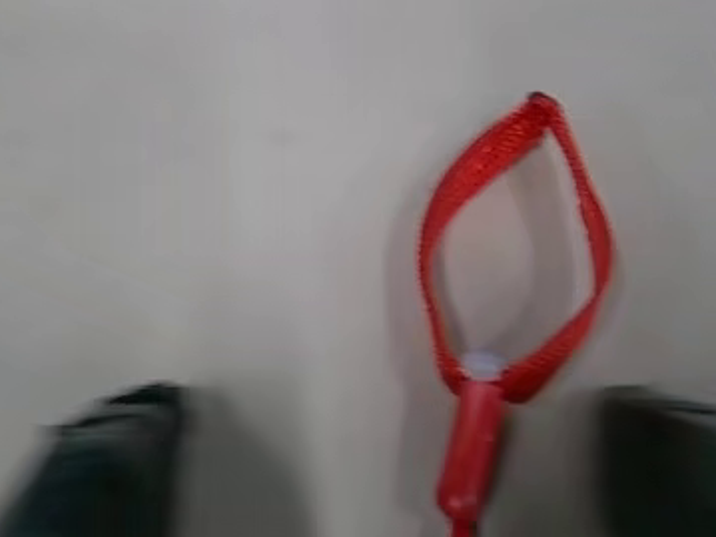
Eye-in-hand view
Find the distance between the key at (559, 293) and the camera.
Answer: no key in view
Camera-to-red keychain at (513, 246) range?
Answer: 114 millimeters
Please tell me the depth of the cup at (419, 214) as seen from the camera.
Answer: not in frame
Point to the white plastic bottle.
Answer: white plastic bottle not found
